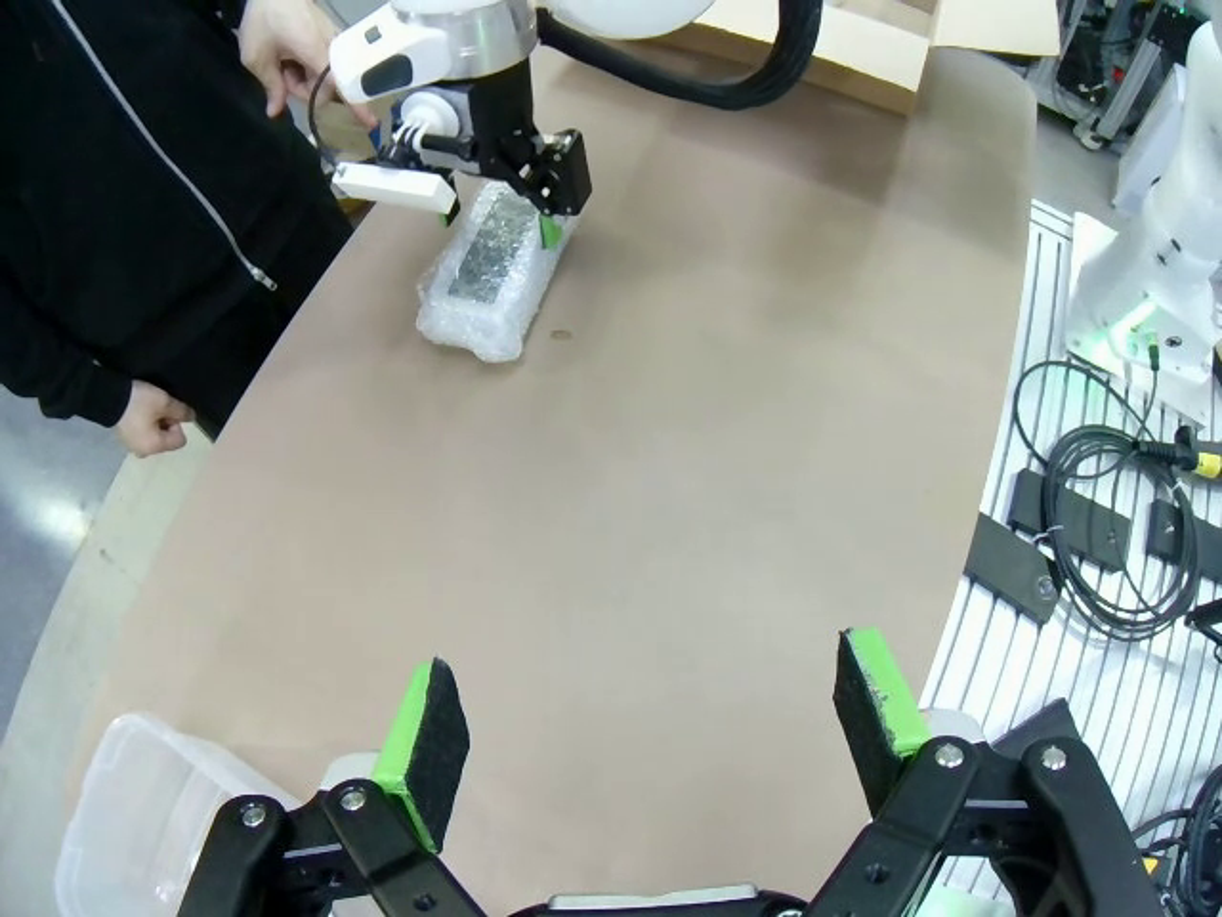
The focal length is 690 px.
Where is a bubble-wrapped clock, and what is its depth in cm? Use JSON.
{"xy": [487, 277], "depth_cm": 51.2}
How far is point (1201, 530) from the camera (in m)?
0.565
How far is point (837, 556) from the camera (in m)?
0.471
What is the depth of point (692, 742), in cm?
43.5
